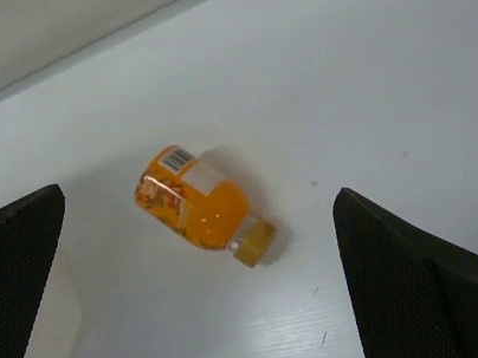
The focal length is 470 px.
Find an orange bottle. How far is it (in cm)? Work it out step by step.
Location: (182, 191)
Edge pixels: (148, 168), (267, 250)
Apparent span = sqrt((267 - 148)^2 + (250 - 168)^2) = 145 px
Physical span ≈ 11.6 cm
Distance = focal length * physical span / apparent span = 470 * 11.6 / 145 = 37.6 cm
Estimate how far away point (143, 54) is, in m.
0.520
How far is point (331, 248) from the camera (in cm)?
37.7
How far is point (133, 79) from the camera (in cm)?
51.6
